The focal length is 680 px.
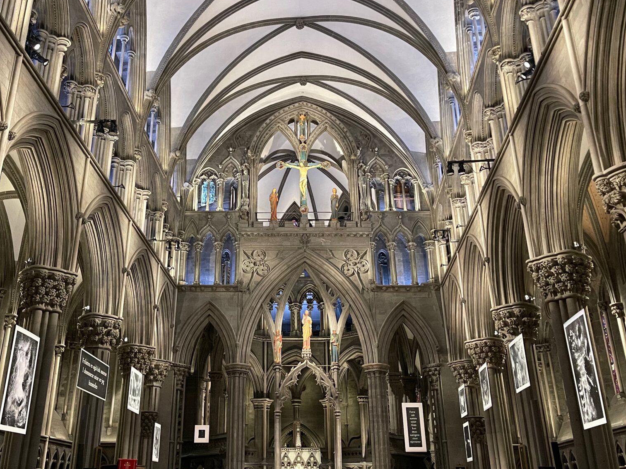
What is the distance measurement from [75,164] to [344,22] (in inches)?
470

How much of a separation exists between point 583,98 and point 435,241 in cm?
1413

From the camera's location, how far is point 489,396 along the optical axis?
54.6ft

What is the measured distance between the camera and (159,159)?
72.0 ft

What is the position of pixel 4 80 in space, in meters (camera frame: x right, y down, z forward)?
(-4.79, -2.39, 10.26)

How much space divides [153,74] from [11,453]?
12.0m

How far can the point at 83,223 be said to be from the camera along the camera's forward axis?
1377 cm

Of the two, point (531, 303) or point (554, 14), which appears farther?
point (531, 303)

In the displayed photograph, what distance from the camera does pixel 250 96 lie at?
25.7 m

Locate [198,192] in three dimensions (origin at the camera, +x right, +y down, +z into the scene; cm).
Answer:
(-436, -159, 2557)

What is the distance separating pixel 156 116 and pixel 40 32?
8727 millimetres

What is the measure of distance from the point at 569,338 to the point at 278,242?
13.9 metres

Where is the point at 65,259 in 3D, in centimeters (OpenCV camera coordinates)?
(-482, 48, 1303)

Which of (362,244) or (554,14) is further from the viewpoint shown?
(362,244)

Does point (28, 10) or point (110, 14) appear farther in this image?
point (110, 14)

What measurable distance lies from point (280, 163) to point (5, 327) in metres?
11.6

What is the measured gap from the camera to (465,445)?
21.0 m

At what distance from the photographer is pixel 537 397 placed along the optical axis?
13.5 metres

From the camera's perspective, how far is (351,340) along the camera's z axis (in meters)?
31.7

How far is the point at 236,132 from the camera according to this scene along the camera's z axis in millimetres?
26498

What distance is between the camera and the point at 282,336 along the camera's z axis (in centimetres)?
3229

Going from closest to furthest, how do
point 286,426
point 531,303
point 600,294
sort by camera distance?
point 531,303, point 600,294, point 286,426

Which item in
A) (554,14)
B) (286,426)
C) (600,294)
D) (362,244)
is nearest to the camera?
(554,14)
